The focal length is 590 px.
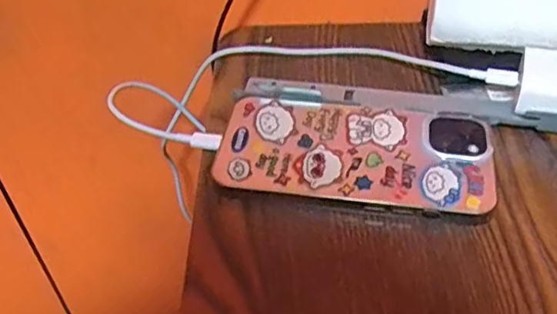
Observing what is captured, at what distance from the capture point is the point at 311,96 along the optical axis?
0.346 m

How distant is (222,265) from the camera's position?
0.907ft

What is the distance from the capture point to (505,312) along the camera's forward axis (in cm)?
26.0

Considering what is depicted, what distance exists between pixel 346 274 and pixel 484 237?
7.0 centimetres

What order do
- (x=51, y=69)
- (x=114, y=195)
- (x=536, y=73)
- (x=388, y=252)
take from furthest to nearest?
(x=114, y=195)
(x=51, y=69)
(x=536, y=73)
(x=388, y=252)

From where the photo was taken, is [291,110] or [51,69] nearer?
[291,110]

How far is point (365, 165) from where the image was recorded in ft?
1.008

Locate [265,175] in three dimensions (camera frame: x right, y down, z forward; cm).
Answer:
(-0.7, 1.0, 30.4)

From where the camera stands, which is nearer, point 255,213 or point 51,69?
point 255,213

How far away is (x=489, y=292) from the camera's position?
26.7 centimetres

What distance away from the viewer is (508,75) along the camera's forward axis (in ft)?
1.118

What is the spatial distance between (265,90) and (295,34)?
7.0cm

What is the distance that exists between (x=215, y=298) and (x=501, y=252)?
0.136 meters

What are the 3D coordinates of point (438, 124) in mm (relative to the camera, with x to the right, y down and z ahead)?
(88, -18, 327)

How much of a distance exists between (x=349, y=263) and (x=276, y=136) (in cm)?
8.2

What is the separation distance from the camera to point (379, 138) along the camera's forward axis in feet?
1.052

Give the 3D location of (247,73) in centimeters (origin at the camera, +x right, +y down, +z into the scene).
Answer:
(-1.9, -5.2, 37.1)

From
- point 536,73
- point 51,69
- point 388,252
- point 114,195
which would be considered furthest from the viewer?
point 114,195

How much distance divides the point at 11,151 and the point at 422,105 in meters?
0.299

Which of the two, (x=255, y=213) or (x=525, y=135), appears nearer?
(x=255, y=213)

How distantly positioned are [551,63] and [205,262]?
0.216m

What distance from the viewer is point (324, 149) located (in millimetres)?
315

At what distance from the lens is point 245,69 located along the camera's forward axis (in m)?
0.375
